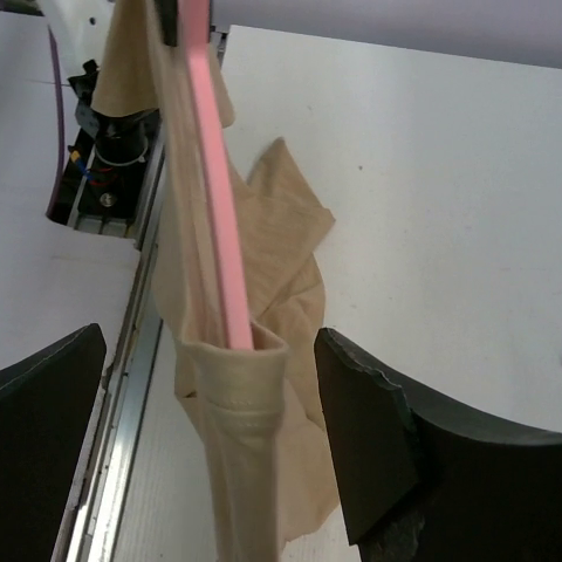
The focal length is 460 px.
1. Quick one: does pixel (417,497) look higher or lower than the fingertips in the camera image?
lower
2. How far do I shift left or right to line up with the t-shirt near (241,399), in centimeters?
1.0 centimeters to the right
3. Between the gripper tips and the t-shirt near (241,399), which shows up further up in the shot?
the gripper tips
